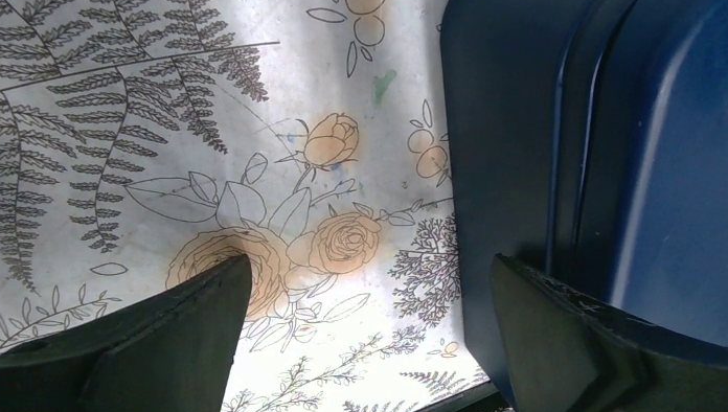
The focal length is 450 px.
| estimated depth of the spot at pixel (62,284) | 133 millimeters |
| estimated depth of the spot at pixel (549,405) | 97 millimeters |
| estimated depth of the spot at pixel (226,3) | 116 millimeters |
